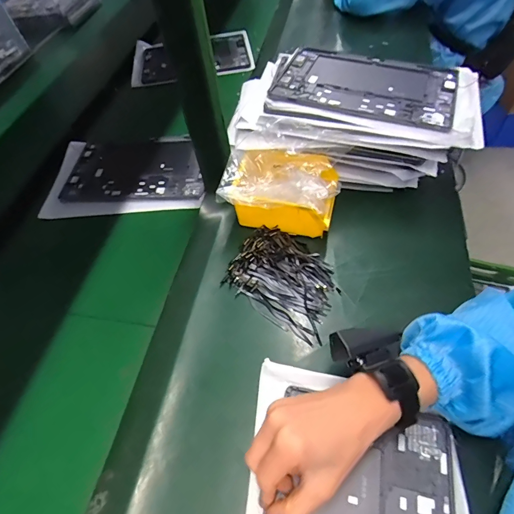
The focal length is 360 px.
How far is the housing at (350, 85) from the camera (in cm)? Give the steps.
Edges: (274, 75), (455, 103)
Physical size ≈ 26.8 cm
Apparent size = √((455 − 274)² + (103 − 75)²) = 183 px
Distance = focal length × physical size ÷ apparent size = 360 × 26.8 ÷ 183 = 52.7 cm
